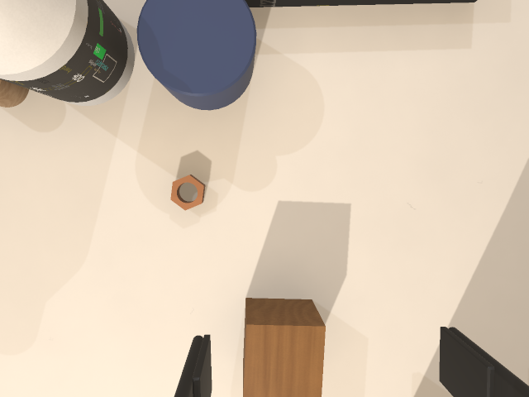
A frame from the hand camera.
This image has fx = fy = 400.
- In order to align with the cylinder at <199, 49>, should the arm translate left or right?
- Left
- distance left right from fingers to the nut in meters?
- Left by 0.067 m
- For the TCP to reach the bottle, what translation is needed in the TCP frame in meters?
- Left by 0.099 m / up by 0.105 m / forward by 0.059 m
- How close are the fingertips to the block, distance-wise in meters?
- Roughly 0.110 m
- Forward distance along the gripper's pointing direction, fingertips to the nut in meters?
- Roughly 0.134 m
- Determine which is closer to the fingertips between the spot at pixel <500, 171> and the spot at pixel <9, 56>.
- The spot at pixel <9, 56>
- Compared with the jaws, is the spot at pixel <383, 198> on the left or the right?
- Right
